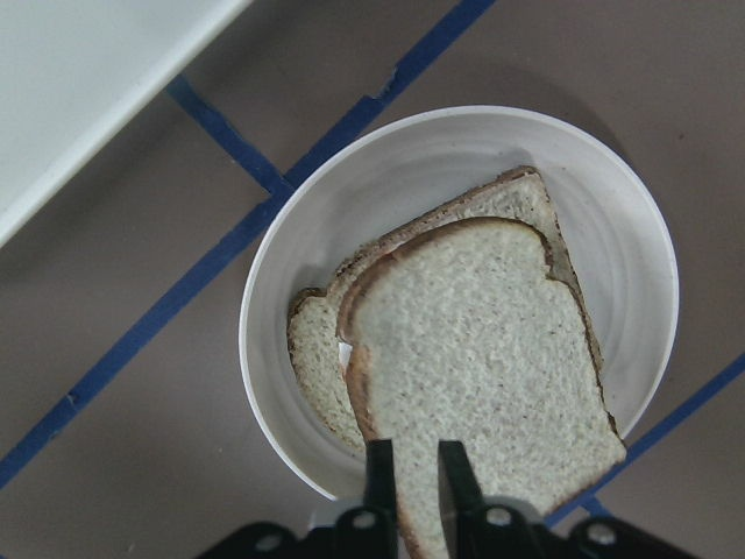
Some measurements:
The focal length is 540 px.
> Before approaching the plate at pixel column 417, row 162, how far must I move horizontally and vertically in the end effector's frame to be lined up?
0.5 centimeters right, then 10.1 centimeters up
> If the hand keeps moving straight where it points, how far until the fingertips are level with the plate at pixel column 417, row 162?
7.3 centimeters
